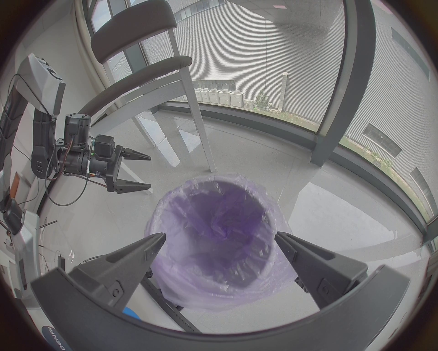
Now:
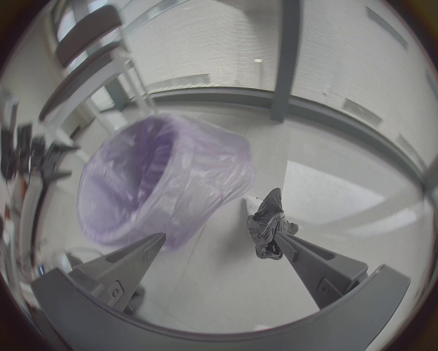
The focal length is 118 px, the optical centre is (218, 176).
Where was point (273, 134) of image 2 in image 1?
[312, 181]
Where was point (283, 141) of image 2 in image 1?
[319, 190]
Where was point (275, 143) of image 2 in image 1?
[313, 190]
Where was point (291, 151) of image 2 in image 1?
[324, 200]
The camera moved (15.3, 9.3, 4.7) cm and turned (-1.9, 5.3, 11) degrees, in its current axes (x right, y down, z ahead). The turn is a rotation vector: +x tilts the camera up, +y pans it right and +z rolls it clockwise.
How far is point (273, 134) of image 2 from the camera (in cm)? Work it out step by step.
Same point in image 1: (312, 181)
Lens distortion: too large to triangulate
Estimated depth ≈ 42.3 cm
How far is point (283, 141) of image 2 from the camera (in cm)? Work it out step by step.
Same point in image 1: (319, 190)
Lens distortion: too large to triangulate
Estimated depth ≈ 39.9 cm
